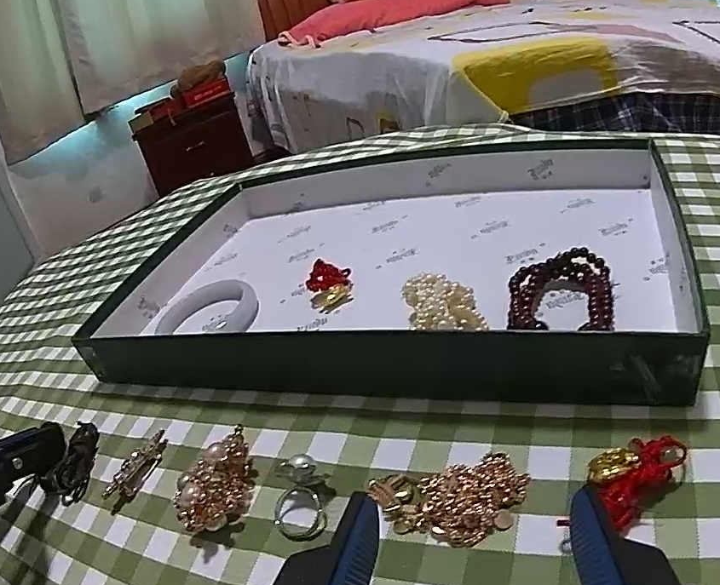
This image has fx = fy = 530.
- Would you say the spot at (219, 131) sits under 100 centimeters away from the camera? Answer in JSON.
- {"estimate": false}
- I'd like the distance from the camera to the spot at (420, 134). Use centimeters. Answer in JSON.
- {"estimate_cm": 55.6}
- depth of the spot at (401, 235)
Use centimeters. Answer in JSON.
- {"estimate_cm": 33.3}
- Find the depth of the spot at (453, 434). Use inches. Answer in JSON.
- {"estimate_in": 7.3}
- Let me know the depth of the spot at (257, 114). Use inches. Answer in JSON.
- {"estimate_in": 93.5}
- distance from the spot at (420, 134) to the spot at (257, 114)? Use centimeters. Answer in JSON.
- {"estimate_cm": 202.5}
